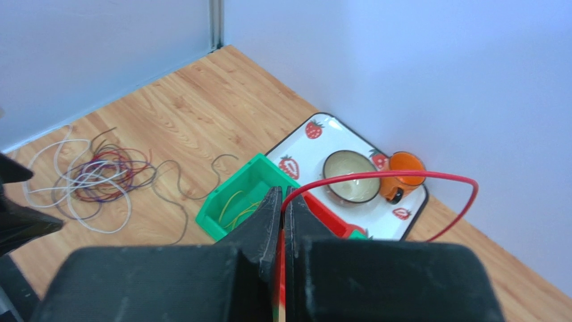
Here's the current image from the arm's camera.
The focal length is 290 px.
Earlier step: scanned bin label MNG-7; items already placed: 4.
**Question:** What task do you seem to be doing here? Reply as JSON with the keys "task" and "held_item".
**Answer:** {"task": "sorting cables into colored bins", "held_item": "red cable"}

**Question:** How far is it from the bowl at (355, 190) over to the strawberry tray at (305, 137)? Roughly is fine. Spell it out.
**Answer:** nineteen centimetres

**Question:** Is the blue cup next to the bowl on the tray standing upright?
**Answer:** The cup is orange, not blue.

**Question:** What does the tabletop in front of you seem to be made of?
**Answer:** Wood, or a wood-look surface

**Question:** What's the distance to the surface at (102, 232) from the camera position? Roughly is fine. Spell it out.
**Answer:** fifty-three centimetres

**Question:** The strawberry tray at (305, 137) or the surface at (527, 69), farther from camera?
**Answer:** the strawberry tray at (305, 137)

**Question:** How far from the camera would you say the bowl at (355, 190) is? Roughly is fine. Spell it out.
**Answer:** sixty-five centimetres

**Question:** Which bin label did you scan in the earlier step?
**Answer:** MNG-7

